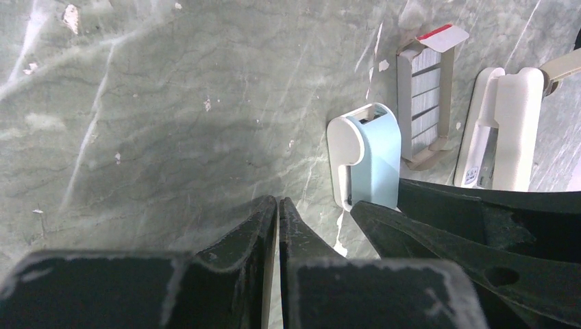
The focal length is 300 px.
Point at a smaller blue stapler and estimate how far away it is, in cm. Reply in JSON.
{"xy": [364, 136], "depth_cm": 13.9}
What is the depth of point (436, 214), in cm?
15.2
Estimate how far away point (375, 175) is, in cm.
14.5
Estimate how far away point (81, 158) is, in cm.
10.0
